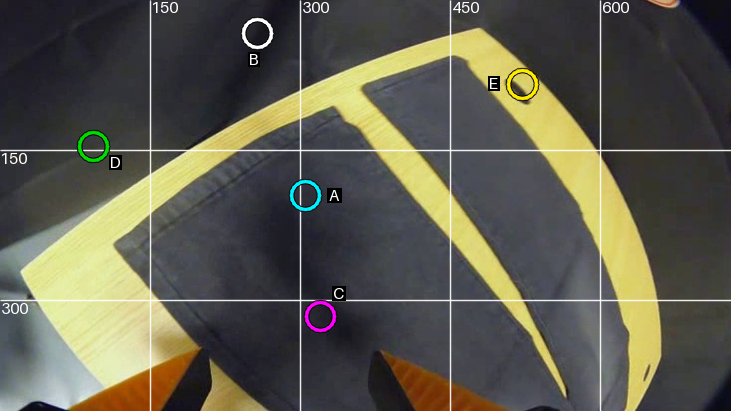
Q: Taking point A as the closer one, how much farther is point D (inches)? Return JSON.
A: {"estimate_in": 12}
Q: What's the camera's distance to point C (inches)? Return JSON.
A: {"estimate_in": 9}
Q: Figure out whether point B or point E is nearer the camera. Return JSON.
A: {"estimate": "point E"}
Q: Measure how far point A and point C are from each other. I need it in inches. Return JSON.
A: {"estimate_in": 4}
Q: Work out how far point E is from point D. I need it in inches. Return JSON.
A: {"estimate_in": 37}
